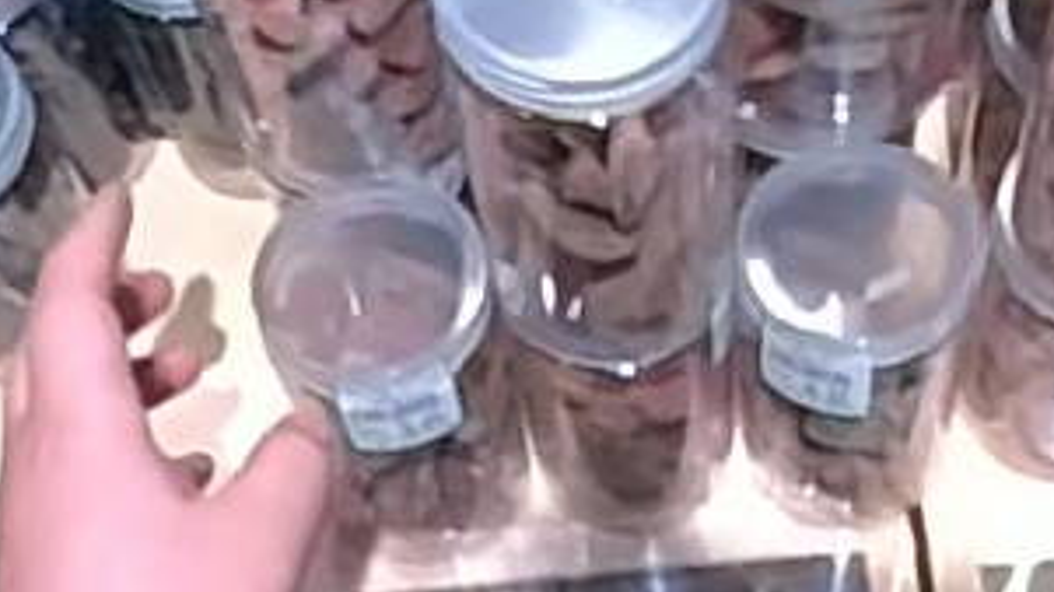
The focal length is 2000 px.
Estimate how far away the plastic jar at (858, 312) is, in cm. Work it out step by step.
Opposite edges: (864, 144), (864, 527)
Actual size ≈ 11.2 cm
Size in the image = 527 − 144 = 383 px
Distance from the camera = focal length × actual size ÷ size in the image = 2000 × 11.2 ÷ 383 = 58.5 cm
